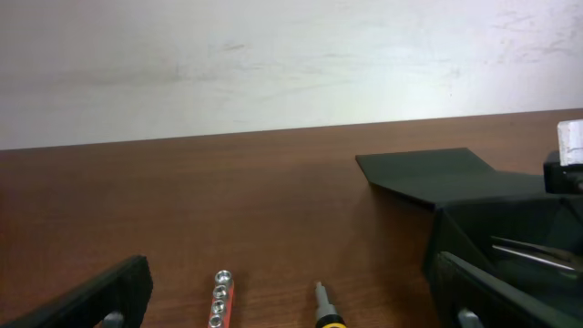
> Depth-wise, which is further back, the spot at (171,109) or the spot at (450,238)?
The spot at (171,109).
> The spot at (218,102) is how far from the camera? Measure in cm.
59.5 centimeters.
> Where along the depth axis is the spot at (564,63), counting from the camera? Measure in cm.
64.0 centimeters.
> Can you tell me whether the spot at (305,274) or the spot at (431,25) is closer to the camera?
The spot at (305,274).
